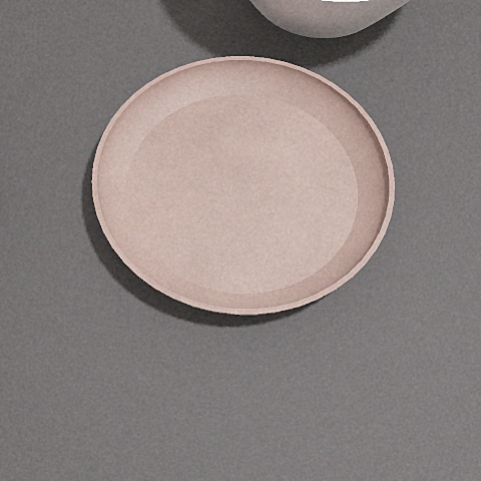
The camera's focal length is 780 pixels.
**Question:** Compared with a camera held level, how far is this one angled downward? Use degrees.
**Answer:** 63

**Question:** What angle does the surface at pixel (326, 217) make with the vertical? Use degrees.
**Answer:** 90

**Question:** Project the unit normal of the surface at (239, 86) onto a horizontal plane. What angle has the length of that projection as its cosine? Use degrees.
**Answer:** 59

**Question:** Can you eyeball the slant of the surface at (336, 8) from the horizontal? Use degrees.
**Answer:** 69

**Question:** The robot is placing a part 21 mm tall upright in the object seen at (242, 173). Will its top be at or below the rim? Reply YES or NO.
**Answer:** NO

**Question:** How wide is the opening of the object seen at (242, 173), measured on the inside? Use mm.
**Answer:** 164

